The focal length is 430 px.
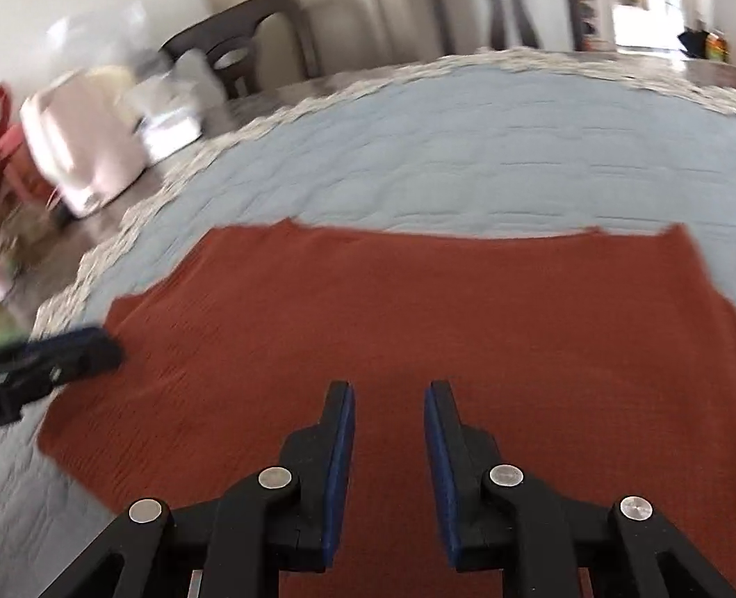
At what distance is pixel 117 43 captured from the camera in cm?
70.2

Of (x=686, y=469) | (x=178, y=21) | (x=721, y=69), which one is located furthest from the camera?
(x=178, y=21)

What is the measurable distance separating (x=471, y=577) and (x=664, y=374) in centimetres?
10.2

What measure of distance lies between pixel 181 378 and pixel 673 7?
4.150 m

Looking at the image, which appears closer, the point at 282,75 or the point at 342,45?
the point at 282,75

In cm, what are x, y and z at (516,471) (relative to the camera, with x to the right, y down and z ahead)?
(3.0, 3.5, 7.8)

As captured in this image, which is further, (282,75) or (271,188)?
(282,75)

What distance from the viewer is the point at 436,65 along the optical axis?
0.506 meters

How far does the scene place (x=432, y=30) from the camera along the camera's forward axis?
3.276 ft

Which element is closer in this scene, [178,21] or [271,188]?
[271,188]

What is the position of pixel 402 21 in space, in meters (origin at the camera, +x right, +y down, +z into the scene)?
(0.085, -0.731, 0.962)

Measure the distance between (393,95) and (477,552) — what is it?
470 millimetres

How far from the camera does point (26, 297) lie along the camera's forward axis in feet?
1.392

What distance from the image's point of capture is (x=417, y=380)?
0.562 ft

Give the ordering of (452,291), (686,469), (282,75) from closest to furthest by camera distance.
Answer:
(686,469) < (452,291) < (282,75)

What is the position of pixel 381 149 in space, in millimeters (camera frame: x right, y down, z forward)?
(11, -128, 352)

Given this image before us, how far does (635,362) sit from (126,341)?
0.284m

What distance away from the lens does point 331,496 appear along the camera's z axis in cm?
7.6

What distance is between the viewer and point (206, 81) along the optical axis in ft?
2.839

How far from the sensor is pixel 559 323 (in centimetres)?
16.9

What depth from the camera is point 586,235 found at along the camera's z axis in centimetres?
20.0

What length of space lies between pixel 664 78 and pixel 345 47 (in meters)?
0.942

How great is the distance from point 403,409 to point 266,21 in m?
0.934
